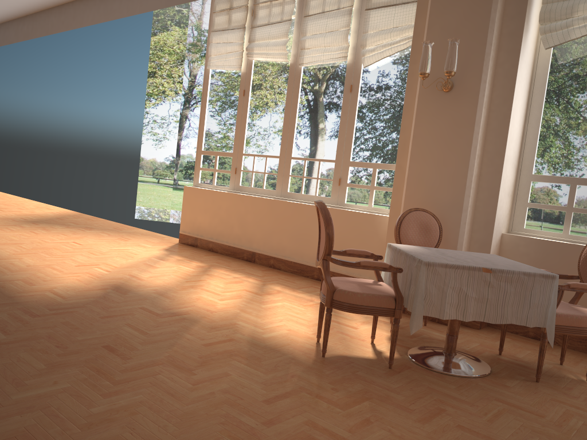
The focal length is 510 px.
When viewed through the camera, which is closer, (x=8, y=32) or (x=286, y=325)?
(x=286, y=325)

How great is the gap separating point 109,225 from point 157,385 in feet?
20.5

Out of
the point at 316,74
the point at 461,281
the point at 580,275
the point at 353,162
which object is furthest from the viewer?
the point at 316,74

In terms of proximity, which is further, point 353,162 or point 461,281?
point 353,162

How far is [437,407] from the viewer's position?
2.51m

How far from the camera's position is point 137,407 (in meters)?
2.15

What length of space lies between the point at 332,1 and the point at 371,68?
3.12 ft

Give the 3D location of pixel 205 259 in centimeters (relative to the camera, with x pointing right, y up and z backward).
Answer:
(-104, -40, -598)

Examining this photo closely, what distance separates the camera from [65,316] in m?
3.26

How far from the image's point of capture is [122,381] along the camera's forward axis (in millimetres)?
2389

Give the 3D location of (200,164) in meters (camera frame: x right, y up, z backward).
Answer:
(-1.29, 0.85, -7.06)

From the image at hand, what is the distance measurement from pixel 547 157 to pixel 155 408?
11.8ft

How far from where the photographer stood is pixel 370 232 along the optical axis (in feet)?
16.6

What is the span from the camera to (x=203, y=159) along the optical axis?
277 inches

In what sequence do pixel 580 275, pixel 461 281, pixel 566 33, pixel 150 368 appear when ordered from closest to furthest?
pixel 150 368
pixel 461 281
pixel 580 275
pixel 566 33

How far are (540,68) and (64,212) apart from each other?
320 inches

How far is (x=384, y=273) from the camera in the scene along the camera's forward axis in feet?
11.6

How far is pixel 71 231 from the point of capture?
698cm

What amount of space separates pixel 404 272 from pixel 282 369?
0.92 metres

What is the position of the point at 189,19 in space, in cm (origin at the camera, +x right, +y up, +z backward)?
(-257, 511, -1255)

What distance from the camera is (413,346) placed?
11.4 ft

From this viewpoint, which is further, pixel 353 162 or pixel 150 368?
pixel 353 162

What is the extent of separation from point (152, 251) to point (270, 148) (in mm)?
1902
